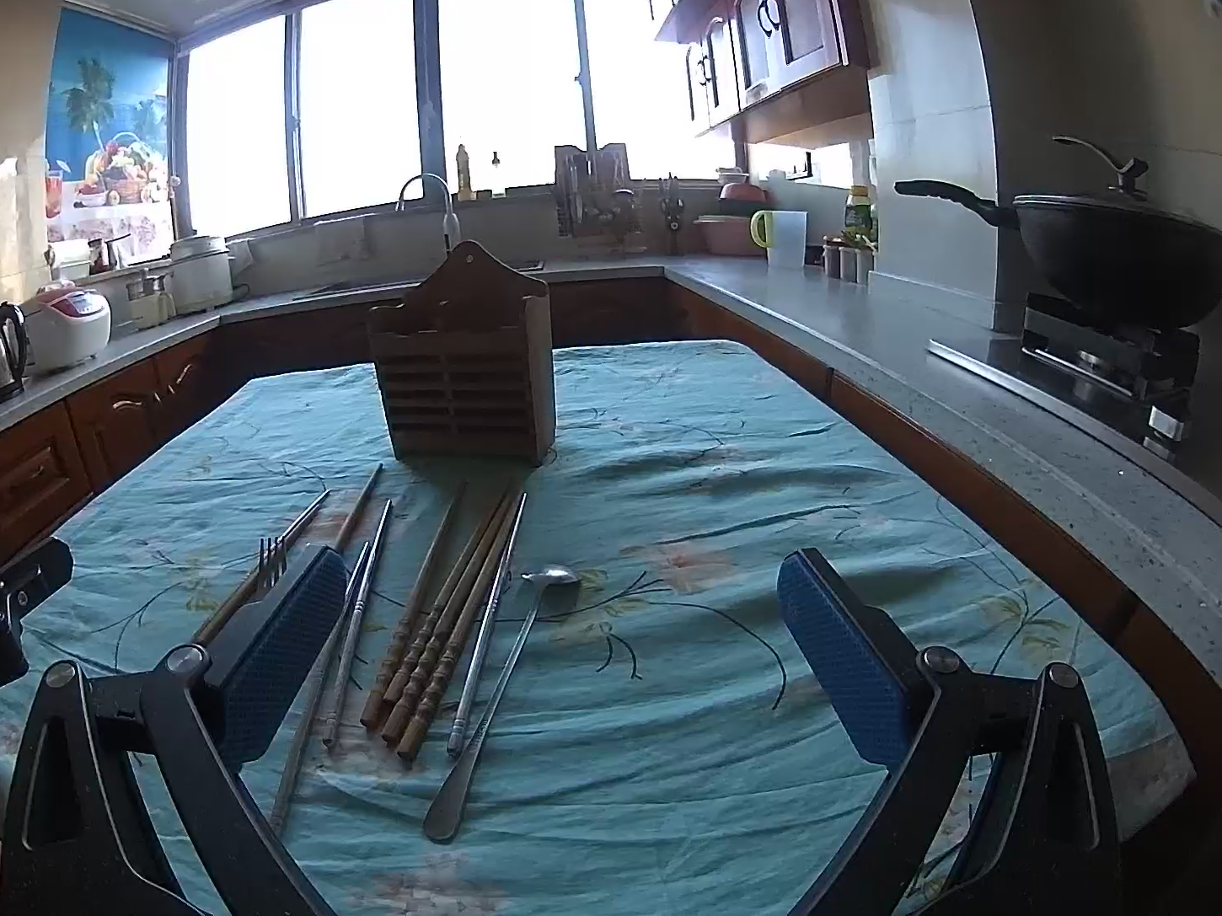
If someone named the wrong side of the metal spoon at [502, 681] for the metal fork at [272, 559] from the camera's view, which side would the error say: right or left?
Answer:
right
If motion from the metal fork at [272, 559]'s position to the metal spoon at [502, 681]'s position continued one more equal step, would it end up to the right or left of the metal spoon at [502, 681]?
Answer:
right
